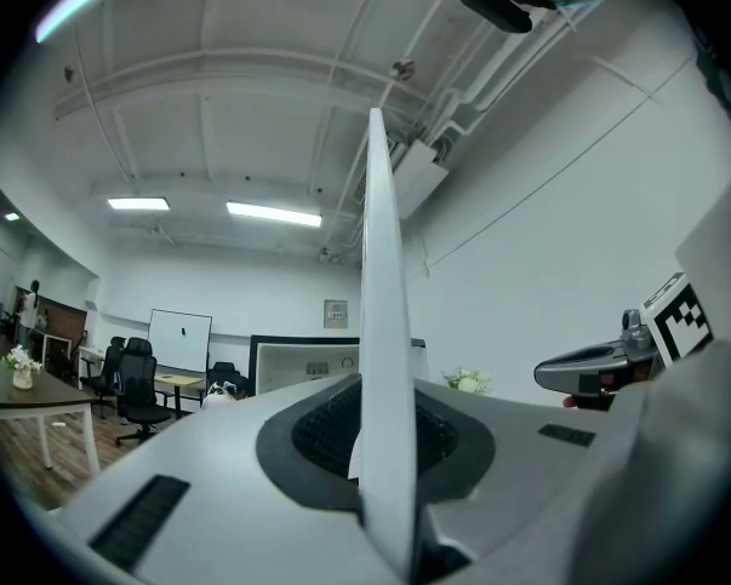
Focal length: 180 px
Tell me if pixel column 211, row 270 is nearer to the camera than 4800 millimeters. yes
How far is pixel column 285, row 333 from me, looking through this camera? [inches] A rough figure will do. approximately 117 inches
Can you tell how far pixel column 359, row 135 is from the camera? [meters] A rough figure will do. approximately 1.73 meters
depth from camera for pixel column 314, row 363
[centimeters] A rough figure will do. approximately 69 centimeters
